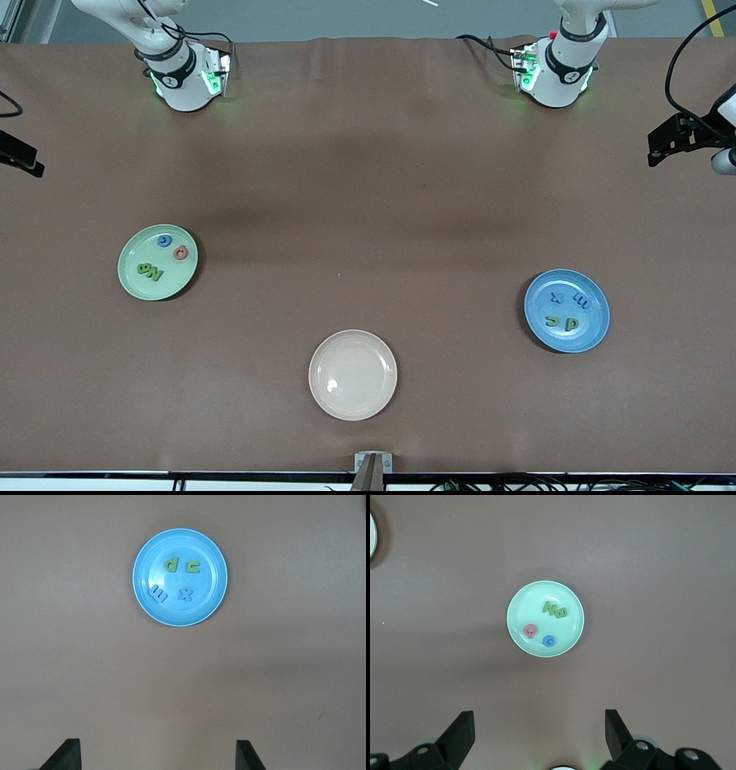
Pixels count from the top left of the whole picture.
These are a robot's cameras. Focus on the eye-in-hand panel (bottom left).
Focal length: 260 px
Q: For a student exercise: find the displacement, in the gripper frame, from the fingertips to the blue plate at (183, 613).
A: right by 2.8 cm; up by 11.8 cm; forward by 42.9 cm
